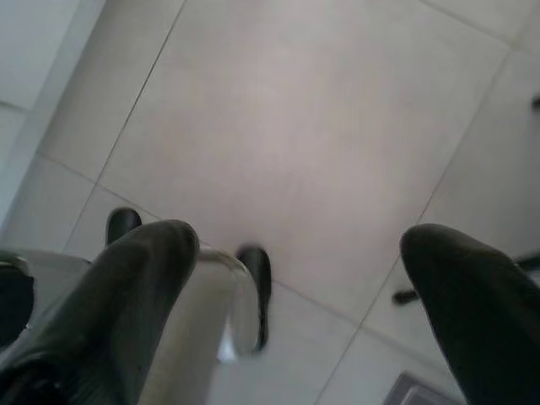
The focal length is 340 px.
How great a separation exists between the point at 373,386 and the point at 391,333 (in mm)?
103

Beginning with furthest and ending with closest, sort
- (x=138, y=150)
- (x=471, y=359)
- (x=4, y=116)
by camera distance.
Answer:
1. (x=138, y=150)
2. (x=4, y=116)
3. (x=471, y=359)

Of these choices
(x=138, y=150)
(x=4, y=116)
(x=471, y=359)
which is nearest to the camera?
(x=471, y=359)

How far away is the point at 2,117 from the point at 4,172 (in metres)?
0.103

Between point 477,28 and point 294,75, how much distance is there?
321mm

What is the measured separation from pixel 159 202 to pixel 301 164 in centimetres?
27.3

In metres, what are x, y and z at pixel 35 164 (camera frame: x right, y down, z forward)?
(-0.440, -0.065, 0.639)

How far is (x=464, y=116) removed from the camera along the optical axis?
58.5cm

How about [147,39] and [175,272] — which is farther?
[147,39]

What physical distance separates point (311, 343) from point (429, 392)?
0.223 metres

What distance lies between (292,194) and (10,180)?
49.5cm

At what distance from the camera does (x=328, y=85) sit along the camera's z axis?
1.950 feet

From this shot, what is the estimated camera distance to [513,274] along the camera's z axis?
6.7 centimetres

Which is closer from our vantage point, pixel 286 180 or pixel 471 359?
pixel 471 359

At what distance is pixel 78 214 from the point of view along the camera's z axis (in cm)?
65.4

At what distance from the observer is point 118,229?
0.634 m

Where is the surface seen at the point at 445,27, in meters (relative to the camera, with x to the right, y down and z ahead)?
(0.300, -0.294, 0.584)

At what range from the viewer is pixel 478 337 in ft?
0.226

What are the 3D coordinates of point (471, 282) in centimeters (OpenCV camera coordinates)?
(4.2, 1.7, 7.1)

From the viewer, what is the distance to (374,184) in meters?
0.596

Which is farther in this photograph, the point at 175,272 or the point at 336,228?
the point at 336,228

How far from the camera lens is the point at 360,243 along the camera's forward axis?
601 millimetres

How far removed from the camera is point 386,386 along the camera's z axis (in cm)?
61.1
